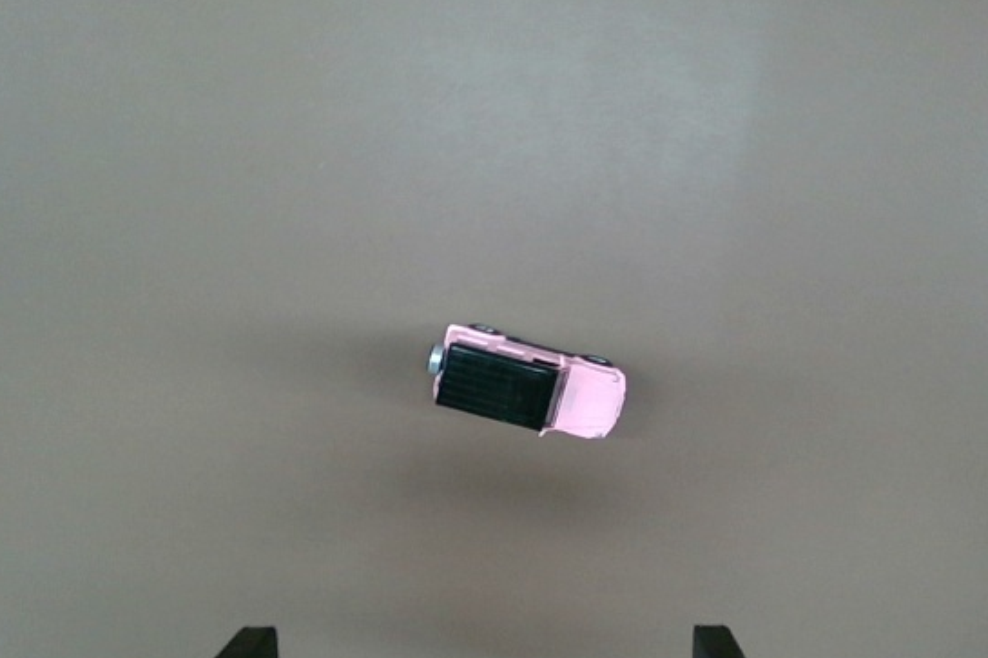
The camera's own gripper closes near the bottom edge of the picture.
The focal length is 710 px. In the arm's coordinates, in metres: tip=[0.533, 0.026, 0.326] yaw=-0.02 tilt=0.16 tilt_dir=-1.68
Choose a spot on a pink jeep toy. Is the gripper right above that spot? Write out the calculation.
Pink jeep toy: at (499, 376)
Spot straight below the gripper: (520, 358)
Offset right in the picture ≈ -0.014 m
Offset up in the picture ≈ -0.009 m
Picture right, in the arm's axes = (cos(yaw), sin(yaw)) = (cos(-0.02), sin(-0.02)) = (1.000, -0.020)
Picture up, in the arm's axes = (-sin(yaw), cos(yaw)) = (0.020, 1.000)
Move = offset right × picture right + offset up × picture up = -0.014 × (1.000, -0.020) + (-0.009) × (0.020, 1.000) = (-0.014, -0.009) m
Target = tip + move = (0.533, 0.026) + (-0.014, -0.009) = (0.519, 0.017) m
Distance to move = √((-0.014)² + (-0.009)²) = 0.017 m
Lined up (within 0.02 m)? 0.017 < 0.02, so yes
